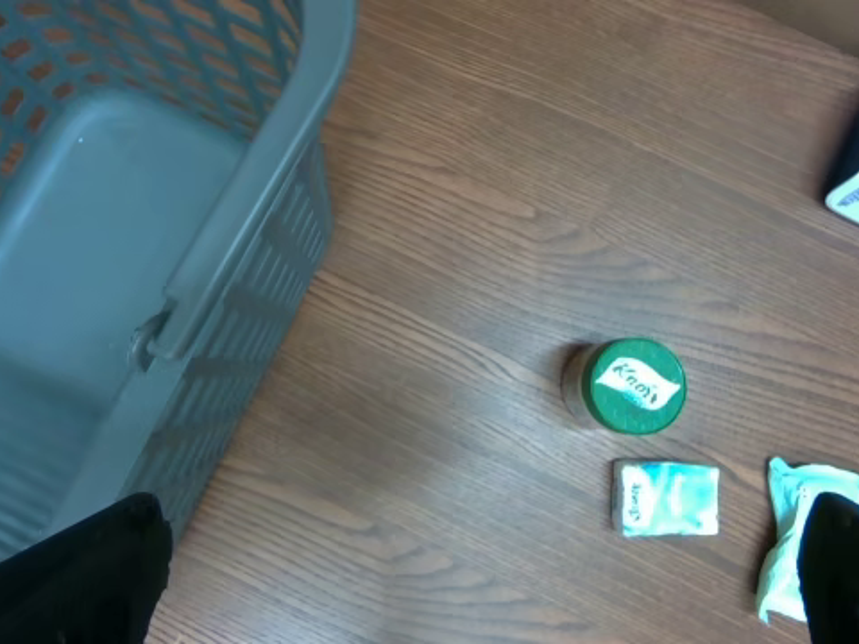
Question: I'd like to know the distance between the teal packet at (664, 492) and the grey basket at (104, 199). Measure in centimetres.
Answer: 48.3 centimetres

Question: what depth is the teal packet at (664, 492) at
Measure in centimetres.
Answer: 43.5 centimetres

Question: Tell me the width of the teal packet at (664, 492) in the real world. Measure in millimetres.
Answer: 53 millimetres

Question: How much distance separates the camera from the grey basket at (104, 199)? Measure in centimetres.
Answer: 44.5 centimetres

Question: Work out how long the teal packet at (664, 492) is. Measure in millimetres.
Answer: 77 millimetres

